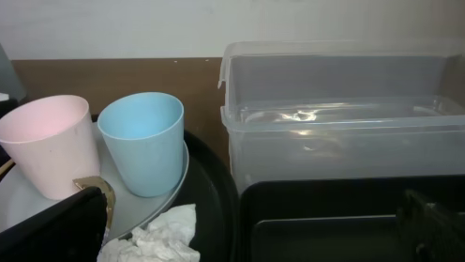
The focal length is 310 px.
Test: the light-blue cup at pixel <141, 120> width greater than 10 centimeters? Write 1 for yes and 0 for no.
0
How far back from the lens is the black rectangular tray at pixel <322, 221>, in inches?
Roughly 11.2 inches
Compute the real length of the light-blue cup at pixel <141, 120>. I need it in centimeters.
Roughly 10.2 centimeters
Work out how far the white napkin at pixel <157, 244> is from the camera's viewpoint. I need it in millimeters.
Roughly 230 millimeters
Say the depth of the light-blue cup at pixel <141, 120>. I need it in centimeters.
Roughly 31.9 centimeters
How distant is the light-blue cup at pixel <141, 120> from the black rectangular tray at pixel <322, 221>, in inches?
Roughly 8.1 inches
